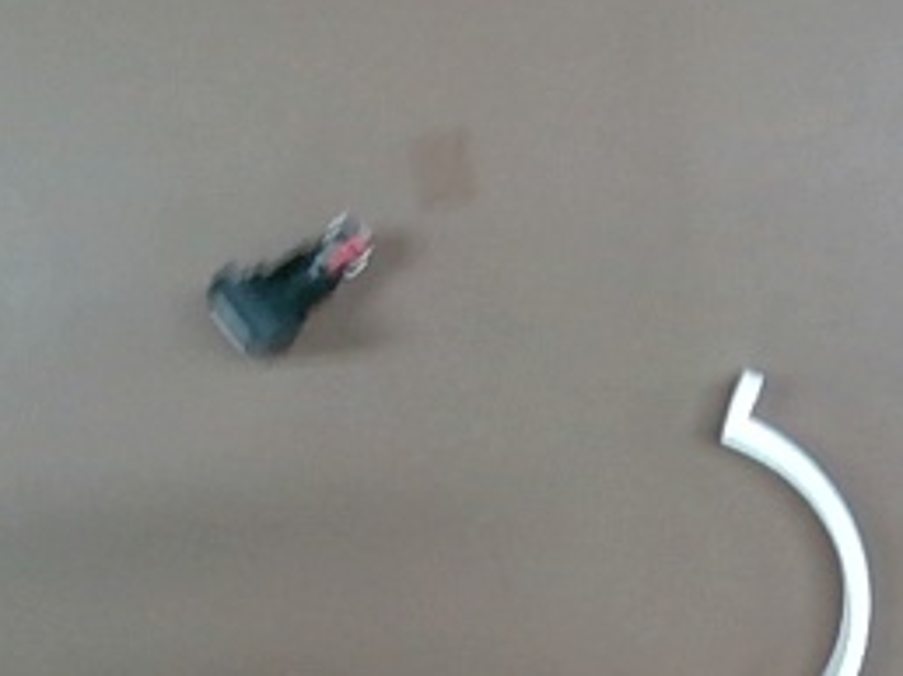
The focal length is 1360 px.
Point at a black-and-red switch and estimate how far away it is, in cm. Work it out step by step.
Position in the image: (281, 292)
Opposite edges: (226, 338), (347, 217)
Span in pixels = √((347 - 226)² + (338 - 217)²) = 171 px
Real span ≈ 6.7 cm
Distance from the camera = focal length × real span / span in pixels = 1360 × 6.7 / 171 = 53.3 cm
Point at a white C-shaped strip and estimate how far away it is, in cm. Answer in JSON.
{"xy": [859, 618], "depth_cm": 54.4}
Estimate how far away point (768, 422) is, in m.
0.55
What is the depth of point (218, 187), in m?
0.56
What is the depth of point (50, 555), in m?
0.57
